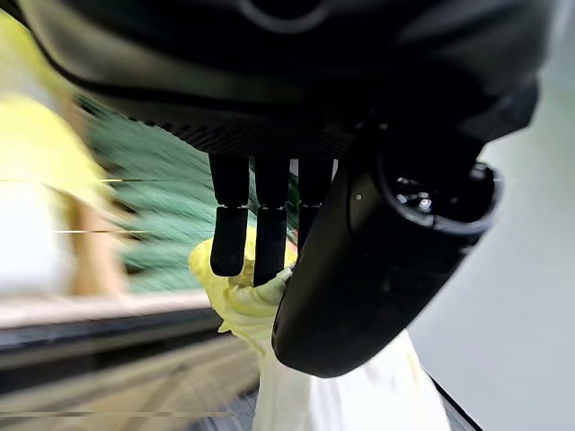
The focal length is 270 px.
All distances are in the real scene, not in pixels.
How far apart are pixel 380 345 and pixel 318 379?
1.86 inches

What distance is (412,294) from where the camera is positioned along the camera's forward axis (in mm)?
60

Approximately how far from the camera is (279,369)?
0.115 meters

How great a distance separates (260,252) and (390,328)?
0.301 feet

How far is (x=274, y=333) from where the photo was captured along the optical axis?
0.094 m

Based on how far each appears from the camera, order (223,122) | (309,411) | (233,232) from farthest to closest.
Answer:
(233,232) → (309,411) → (223,122)

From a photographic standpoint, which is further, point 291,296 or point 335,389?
point 335,389

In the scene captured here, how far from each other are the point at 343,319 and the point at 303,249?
2.2 cm

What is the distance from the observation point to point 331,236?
6.0 centimetres

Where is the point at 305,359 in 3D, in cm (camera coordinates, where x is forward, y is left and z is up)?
(8.5, -0.1, -4.2)

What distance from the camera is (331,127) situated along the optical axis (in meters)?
0.056

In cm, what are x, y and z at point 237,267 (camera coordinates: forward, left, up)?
(13.8, 3.3, -2.1)

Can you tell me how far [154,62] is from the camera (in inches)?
1.72

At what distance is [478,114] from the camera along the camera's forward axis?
0.050 m

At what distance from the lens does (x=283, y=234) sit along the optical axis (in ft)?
0.492

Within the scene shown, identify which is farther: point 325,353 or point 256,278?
point 256,278

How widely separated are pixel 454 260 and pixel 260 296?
9.6 cm

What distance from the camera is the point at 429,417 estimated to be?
114 millimetres

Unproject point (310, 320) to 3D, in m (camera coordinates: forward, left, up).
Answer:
(0.074, -0.002, -0.026)

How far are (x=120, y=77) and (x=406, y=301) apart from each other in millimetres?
71

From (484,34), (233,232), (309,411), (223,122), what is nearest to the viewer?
(484,34)

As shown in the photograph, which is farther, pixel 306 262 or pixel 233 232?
pixel 233 232
